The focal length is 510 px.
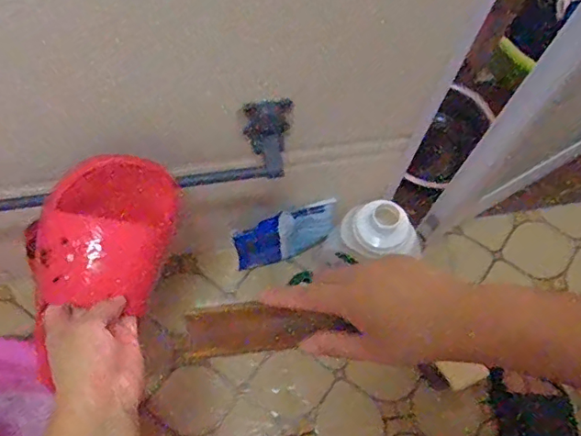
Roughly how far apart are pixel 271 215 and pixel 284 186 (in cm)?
5.2

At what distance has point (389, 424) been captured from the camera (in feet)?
2.387

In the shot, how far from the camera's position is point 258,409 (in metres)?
0.731

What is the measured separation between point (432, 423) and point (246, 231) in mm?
384

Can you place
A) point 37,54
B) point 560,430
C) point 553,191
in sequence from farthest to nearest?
point 553,191 > point 560,430 > point 37,54

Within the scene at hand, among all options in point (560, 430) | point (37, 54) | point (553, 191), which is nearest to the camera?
point (37, 54)

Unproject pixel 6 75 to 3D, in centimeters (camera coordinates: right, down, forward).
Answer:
(-28.9, -14.4, 52.0)

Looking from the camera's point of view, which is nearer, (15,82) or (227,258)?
(15,82)

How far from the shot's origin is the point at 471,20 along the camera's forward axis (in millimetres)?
448

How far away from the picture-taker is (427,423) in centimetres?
72.2

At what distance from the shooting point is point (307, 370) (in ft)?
2.460

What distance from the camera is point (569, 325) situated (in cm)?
81.5

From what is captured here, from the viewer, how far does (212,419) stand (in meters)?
0.715

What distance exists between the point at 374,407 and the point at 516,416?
19.4 cm

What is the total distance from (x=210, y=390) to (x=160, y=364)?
8.2 centimetres

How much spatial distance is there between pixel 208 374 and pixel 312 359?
155 mm

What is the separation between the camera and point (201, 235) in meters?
0.766

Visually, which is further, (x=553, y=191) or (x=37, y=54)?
(x=553, y=191)

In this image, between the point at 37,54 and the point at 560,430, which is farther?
the point at 560,430

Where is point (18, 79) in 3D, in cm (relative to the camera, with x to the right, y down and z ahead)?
(-27.8, -14.1, 52.3)

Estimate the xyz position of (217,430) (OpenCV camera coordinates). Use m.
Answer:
(-0.103, 0.304, 0.712)

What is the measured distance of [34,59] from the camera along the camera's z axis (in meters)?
0.520

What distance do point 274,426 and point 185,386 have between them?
0.461 feet
